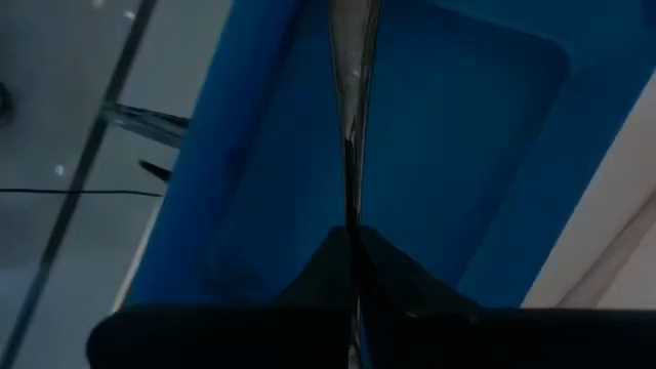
Point to a slim dark shiny utensil, then give the depth in meters. Answer "absent" if you can't see it.
=> (x=352, y=122), 0.106 m
Camera distance of the point at (x=331, y=254) in meters? Answer in a sentence.
=> The camera is 0.082 m from the point at (x=331, y=254).
How far is the point at (x=575, y=35) from where the picture was taken in meters? Tell me briefly.
=> Maybe 0.176 m.
How far into the scene is the blue tray seen at (x=462, y=122), counting from the camera in meters? Tell me briefly. Answer "absent" if you can't see it.
=> Close to 0.207 m.
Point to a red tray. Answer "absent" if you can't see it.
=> absent
